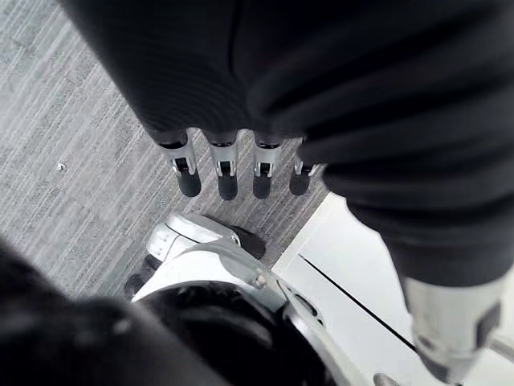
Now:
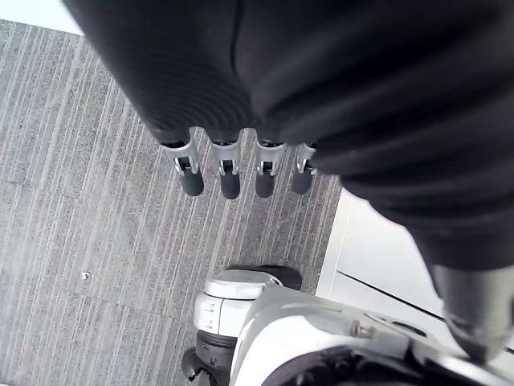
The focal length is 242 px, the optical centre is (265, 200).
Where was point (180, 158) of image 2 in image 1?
on the gripper
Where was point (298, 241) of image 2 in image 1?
[276, 217]
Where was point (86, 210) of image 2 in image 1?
[83, 102]
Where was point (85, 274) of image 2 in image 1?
[61, 165]
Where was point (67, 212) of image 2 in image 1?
[63, 96]
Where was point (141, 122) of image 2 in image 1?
hidden
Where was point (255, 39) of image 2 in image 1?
on the gripper
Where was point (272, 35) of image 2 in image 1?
on the gripper
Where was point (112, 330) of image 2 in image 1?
[69, 229]
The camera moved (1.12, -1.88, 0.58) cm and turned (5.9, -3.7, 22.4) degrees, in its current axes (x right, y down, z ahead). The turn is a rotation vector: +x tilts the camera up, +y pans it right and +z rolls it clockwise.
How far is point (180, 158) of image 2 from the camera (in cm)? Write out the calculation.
Match in image 1: it moves with the camera, so can't triangulate
Depth by eye: about 14.7 cm
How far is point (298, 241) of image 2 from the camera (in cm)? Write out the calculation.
Match in image 1: (276, 217)
Lens distortion: small
Without the rotation = (276, 217) rotated by (-5.9, 3.7, -22.4) degrees = (302, 233)
Disparity in y = 233 - 241 = -8 px, too small to triangulate
Depth by eye: about 56.9 cm
